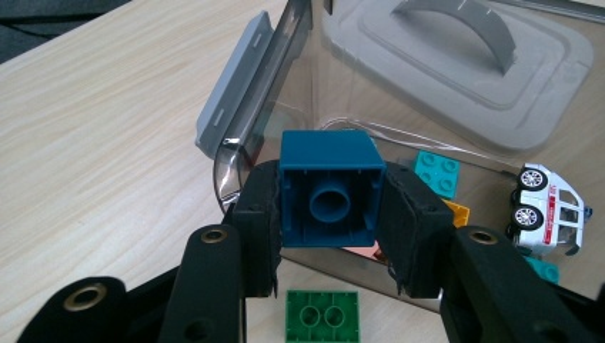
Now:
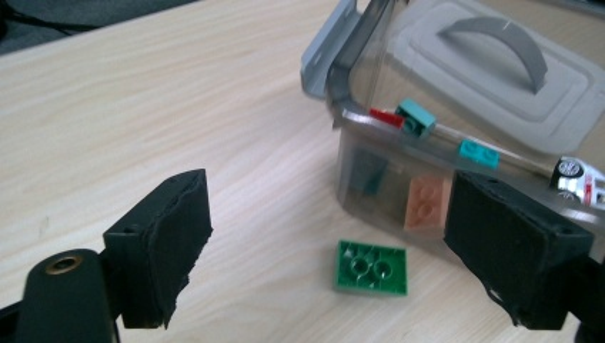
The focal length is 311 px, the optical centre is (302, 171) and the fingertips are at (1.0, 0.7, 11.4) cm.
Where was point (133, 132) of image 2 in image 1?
[65, 182]
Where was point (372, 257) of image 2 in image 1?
[323, 304]
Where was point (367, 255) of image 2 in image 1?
[317, 302]
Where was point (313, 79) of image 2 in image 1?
[214, 146]
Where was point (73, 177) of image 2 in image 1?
[6, 246]
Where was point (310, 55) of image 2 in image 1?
[209, 112]
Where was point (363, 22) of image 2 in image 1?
[272, 49]
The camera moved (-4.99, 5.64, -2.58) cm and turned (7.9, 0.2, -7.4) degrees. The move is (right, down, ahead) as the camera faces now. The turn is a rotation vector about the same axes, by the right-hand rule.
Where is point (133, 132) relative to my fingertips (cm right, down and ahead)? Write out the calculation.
Match in image 1: (65, 182)
Lens distortion: small
Corrected for the turn = (65, 182) rotated by (-7.9, -0.2, 7.4) degrees = (59, 194)
Disparity in x = 59 - 133 = -74 px
Pixels from centre = 59 - 302 = -243 px
Depth = (focal length × move right - pixels from centre × move ahead) / disparity = (311 × (-4.99) - (-243) × (-2.58)) / (-74) = (-1551.89 - 626.94) / (-74) = -2178.83 / (-74) = 29.4 cm
Right of the camera ≈ -16.1 cm
Down from the camera ≈ -3.8 cm
Offset = (right, down, depth) - fingertips = (-16.1, -3.8, 29.4) - (1.0, 0.7, 11.4) = (-17.1, -4.5, 18.0) cm
Between the fingers? no
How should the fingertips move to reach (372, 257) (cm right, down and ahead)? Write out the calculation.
Match in image 1: (323, 304)
Lens distortion: small
Corrected for the turn = (323, 304) rotated by (-7.9, -0.2, 7.4) degrees = (302, 360)
Disparity in y = 360 - 257 = 103 px
Pixels from centre = 360 - 171 = 189 px
Depth = (focal length × move down - pixels from centre × move ahead) / disparity = (311 × 5.64 - 189 × (-2.58)) / 103 = (1754.04 - (-487.62)) / 103 = 2241.66 / 103 = 21.8 cm
Right of the camera = (x - centre x) × depth / focal length = (372 - 302) × 21.8 / 311 = 4.9 cm
Down from the camera = (y - centre y) × depth / focal length = (257 - 171) × 21.8 / 311 = 6.0 cm
Offset = (right, down, depth) - fingertips = (4.9, 6.0, 21.8) - (1.0, 0.7, 11.4) = (3.9, 5.3, 10.4) cm
Between the fingers? no
